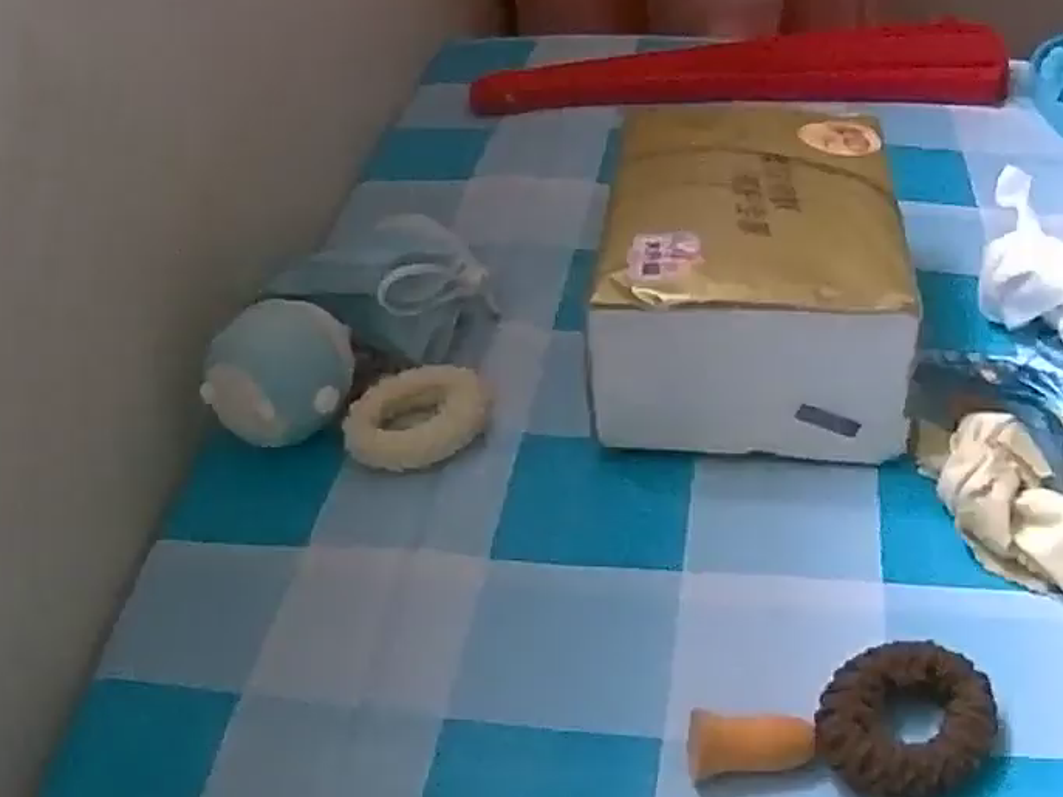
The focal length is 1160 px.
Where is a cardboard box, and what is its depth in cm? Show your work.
Location: (749, 283)
Opposite edges: (593, 270), (916, 291)
Apparent span = sqrt((916 - 593)^2 + (291 - 270)^2) = 324 px
True span: about 9.6 cm
Distance from the camera = focal length * true span / apparent span = 1160 * 9.6 / 324 = 34.4 cm
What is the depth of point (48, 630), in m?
0.297
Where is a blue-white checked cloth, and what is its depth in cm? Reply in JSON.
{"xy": [430, 689], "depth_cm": 30.6}
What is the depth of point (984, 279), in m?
0.404
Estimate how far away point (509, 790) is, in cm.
28.3
